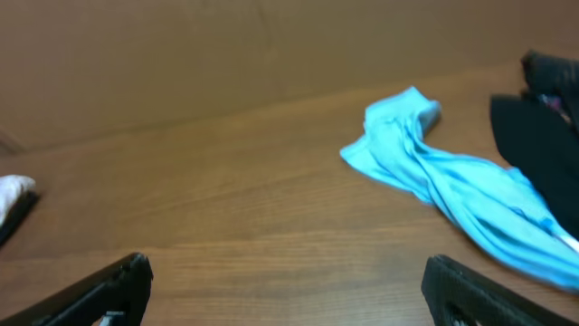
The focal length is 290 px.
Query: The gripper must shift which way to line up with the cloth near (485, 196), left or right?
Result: Right.
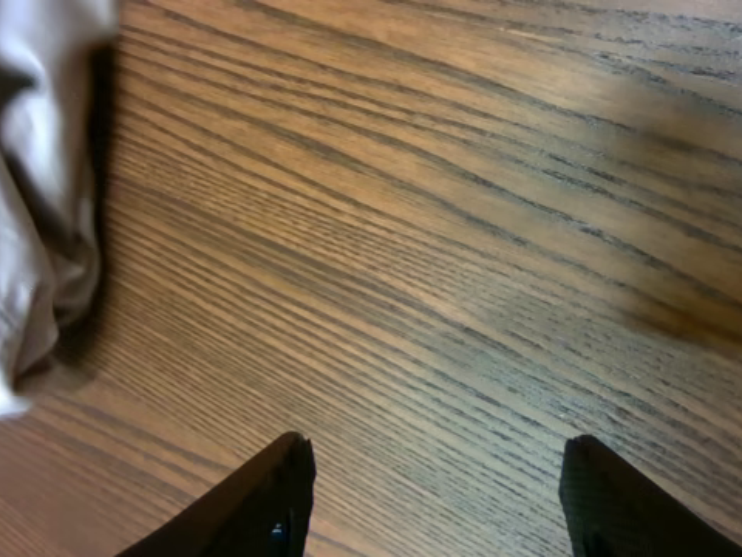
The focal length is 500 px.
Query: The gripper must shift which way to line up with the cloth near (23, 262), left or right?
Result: Left.
